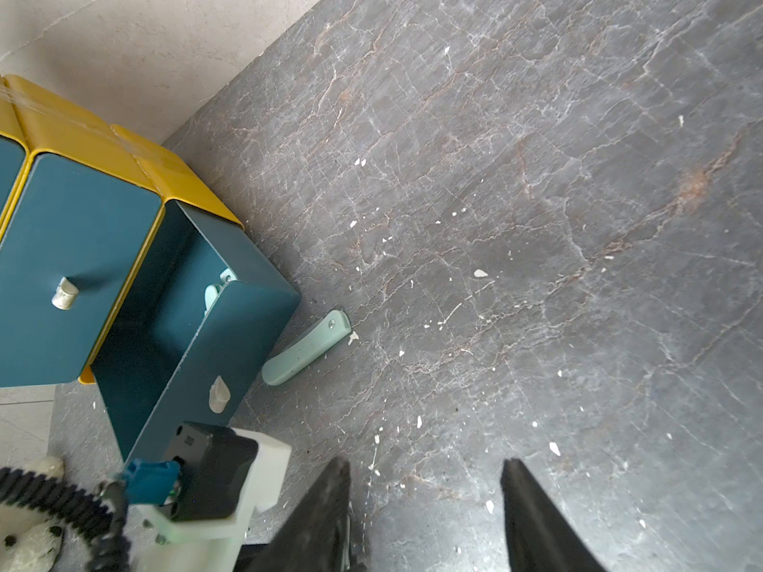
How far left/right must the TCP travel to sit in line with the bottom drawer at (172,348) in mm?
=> 285 left
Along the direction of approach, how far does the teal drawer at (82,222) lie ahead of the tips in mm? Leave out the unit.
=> 171
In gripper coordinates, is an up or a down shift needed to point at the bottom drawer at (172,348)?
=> down
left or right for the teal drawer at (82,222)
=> left
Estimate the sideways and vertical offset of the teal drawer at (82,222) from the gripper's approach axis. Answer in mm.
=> 260 left, 21 up
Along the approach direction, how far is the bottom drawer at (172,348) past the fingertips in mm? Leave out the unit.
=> 226
